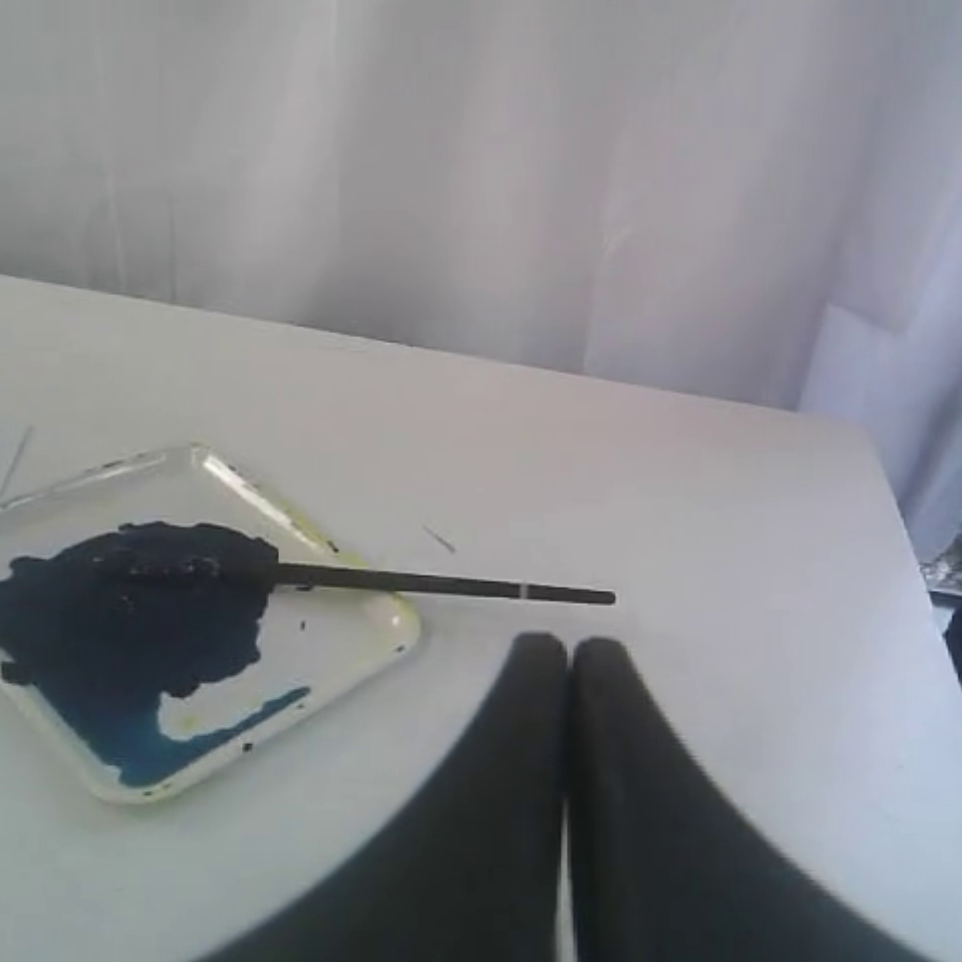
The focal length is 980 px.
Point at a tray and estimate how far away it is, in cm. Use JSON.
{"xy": [353, 630], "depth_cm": 60.0}
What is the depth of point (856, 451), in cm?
87.9
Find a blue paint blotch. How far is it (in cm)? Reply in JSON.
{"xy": [103, 622], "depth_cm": 57.3}
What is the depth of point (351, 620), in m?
0.606
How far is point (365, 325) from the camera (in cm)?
95.2
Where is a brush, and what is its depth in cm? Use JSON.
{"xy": [415, 582], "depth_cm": 63.5}
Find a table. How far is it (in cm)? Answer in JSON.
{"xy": [736, 602], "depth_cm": 67.9}
